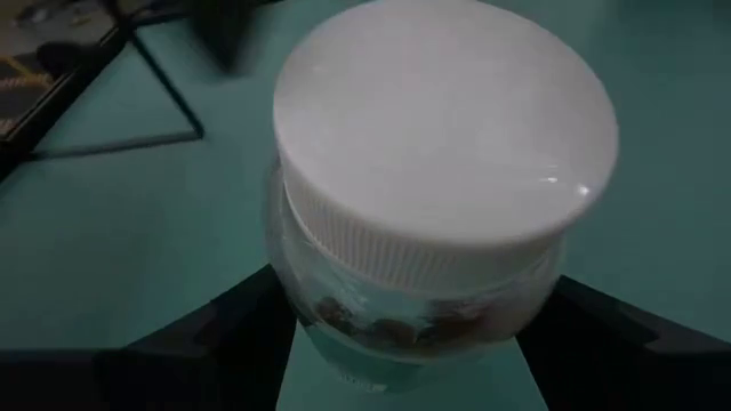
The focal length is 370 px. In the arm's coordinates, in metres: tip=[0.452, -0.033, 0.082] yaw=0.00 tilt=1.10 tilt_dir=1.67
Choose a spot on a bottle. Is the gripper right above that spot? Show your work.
Bottle: at (428, 194)
Going straight down, the gripper lands at: (402, 273)
Error right in the image ≈ 0.010 m
Error up in the image ≈ -0.026 m, after correcting for the viewing angle (in raw pixels, the point is above the landing spot)
Image right, in the arm's axes = (cos(yaw), sin(yaw)) = (cos(0.00), sin(0.00)) = (1.000, 0.000)
Image up, in the arm's axes = (-sin(yaw), cos(yaw)) = (0.000, 1.000)
Move = error right × image right + error up × image up = 0.010 × (1.000, 0.000) + (-0.026) × (0.000, 1.000) = (0.010, -0.026) m
Target = tip + move = (0.452, -0.033) + (0.010, -0.026) = (0.462, -0.059) m
Distance to move = √(0.010² + (-0.026)²) = 0.028 m
Lined up (within 0.02 m)? 0.028 ≥ 0.02, so no
